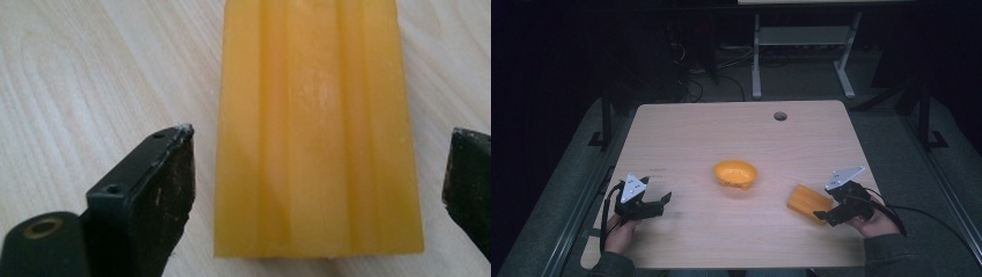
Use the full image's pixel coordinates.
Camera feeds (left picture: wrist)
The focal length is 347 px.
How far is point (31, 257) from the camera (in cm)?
5.4
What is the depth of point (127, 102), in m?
0.158
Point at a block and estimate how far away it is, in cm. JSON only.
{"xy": [315, 120], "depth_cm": 12.9}
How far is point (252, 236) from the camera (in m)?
0.116
